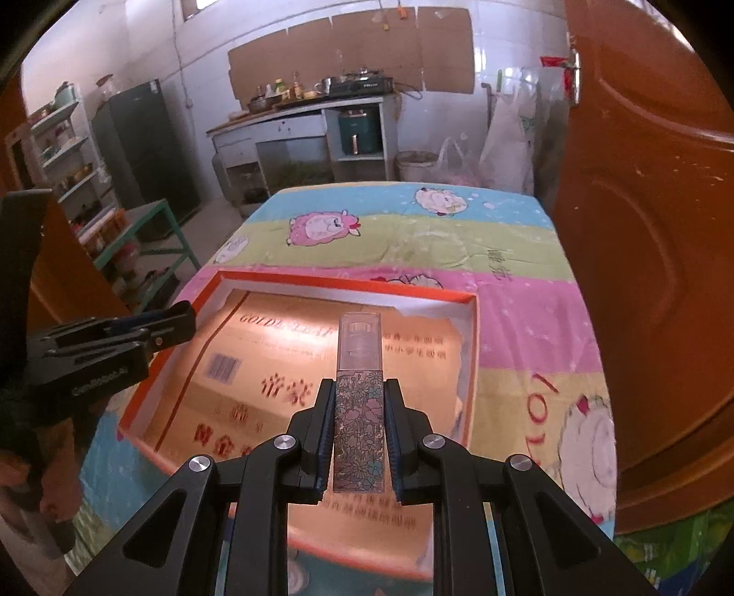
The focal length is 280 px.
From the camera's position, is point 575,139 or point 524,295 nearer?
point 524,295

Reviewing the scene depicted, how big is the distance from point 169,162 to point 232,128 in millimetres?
1077

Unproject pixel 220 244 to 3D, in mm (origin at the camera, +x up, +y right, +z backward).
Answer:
(485, -981, -1758)

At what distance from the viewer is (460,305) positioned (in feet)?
0.823

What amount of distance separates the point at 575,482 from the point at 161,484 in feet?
1.163

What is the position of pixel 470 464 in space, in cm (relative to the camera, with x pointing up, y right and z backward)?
(-4.2, 3.0, -6.7)

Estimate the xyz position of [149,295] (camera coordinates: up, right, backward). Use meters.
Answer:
(0.108, -1.216, -1.286)

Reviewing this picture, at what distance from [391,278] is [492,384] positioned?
0.162 metres

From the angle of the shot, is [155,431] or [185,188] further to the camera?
[185,188]

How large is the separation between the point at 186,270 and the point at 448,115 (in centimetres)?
198.5

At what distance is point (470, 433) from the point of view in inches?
6.38

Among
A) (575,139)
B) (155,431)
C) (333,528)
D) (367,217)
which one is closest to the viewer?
(333,528)

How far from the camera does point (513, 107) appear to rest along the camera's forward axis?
84.4cm

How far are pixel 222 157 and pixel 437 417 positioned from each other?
6.885 ft

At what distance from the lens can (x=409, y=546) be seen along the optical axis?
5.55 inches

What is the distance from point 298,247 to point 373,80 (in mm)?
1319

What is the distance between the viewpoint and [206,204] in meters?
2.406

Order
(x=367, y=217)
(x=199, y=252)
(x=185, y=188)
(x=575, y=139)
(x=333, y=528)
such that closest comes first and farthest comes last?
1. (x=333, y=528)
2. (x=367, y=217)
3. (x=575, y=139)
4. (x=199, y=252)
5. (x=185, y=188)

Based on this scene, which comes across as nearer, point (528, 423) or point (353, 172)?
point (528, 423)

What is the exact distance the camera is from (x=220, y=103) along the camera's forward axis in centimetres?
168.0

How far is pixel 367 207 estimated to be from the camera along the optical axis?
443mm

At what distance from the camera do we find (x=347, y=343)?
127 millimetres

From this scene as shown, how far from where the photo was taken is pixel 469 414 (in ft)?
0.569
